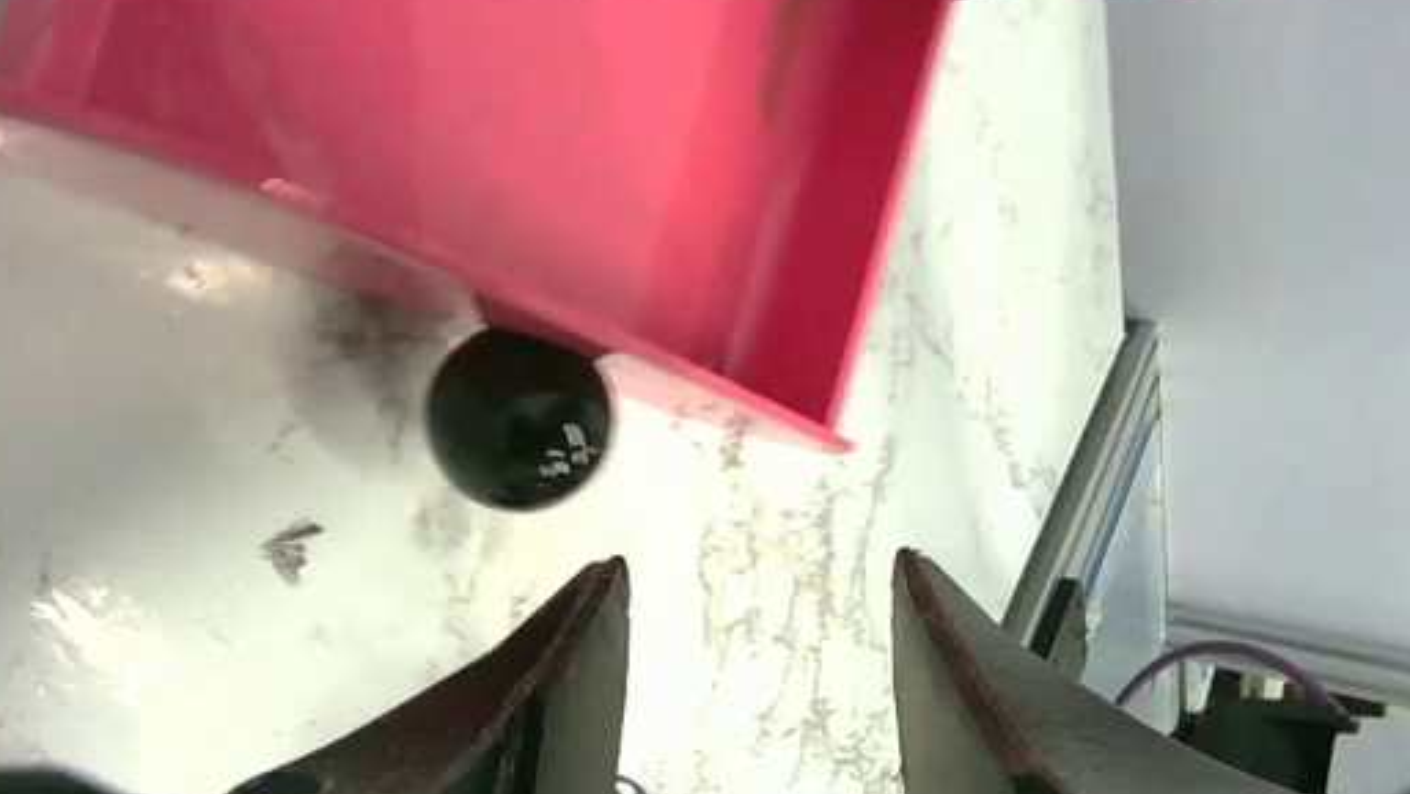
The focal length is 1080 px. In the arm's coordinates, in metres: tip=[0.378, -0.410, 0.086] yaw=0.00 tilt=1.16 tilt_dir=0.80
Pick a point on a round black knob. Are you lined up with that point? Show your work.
Round black knob: at (520, 416)
Going straight down, the gripper lands at: (400, 516)
Offset right in the image ≈ -0.002 m
Offset up in the image ≈ 0.020 m
Image right, in the arm's axes = (cos(yaw), sin(yaw)) = (cos(0.00), sin(0.00)) = (1.000, 0.000)
Image up, in the arm's axes = (-sin(yaw), cos(yaw)) = (0.000, 1.000)
Move = offset right × image right + offset up × image up = -0.002 × (1.000, 0.000) + 0.020 × (0.000, 1.000) = (-0.002, 0.020) m
New position = tip + move = (0.378, -0.410) + (-0.002, 0.020) = (0.376, -0.390) m
Distance to move = √((-0.002)² + 0.020²) = 0.02010 m
Lined up (within 0.02 m)? 0.02010 ≥ 0.02, so no
